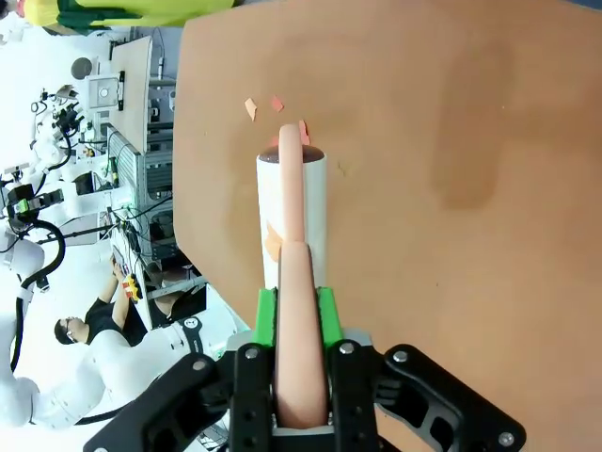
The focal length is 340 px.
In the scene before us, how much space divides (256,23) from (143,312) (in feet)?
6.559

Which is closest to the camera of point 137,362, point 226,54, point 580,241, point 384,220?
point 580,241

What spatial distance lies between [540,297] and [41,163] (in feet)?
6.562

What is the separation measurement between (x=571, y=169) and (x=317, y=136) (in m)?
0.297

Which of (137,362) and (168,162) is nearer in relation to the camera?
(137,362)

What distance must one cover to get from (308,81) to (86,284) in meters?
3.599

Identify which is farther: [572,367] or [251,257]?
[251,257]

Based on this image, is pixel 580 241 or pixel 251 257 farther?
pixel 251 257

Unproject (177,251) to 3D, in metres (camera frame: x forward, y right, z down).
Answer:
(1.952, -0.745, 0.113)

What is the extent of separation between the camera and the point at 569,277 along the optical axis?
21.9 cm

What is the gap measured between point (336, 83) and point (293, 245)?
0.925 ft

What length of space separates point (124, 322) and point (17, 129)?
3.112 m

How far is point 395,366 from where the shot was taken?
10.2cm

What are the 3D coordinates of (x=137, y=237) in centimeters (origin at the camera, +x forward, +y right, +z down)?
(176.3, -91.8, 2.6)

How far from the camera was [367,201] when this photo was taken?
1.240 ft

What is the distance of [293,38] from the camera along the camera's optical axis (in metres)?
0.416

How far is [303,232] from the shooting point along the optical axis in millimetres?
174

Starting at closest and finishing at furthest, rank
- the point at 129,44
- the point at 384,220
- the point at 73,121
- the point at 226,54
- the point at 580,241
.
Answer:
1. the point at 580,241
2. the point at 384,220
3. the point at 226,54
4. the point at 73,121
5. the point at 129,44

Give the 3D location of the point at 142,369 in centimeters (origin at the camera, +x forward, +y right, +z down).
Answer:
(69.2, -37.1, 31.8)

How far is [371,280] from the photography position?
39.5cm

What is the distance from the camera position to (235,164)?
1.916ft

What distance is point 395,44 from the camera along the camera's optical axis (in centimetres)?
30.6

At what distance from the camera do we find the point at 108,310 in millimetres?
2341
